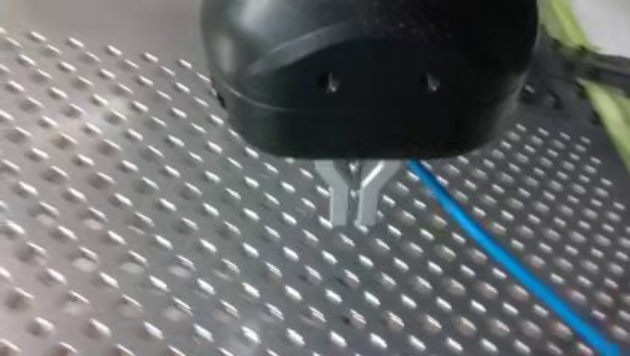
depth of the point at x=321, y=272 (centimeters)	22.5
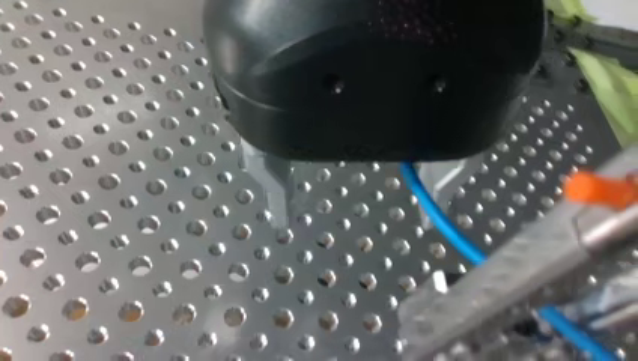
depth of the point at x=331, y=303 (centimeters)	20.5
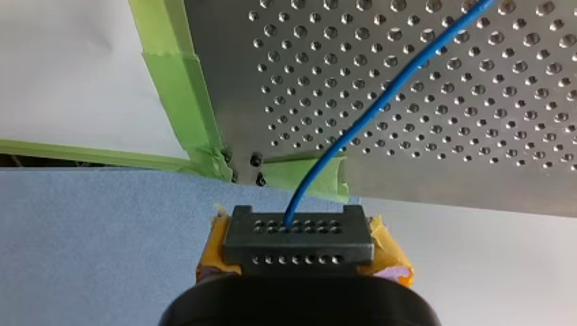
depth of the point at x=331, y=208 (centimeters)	45.0
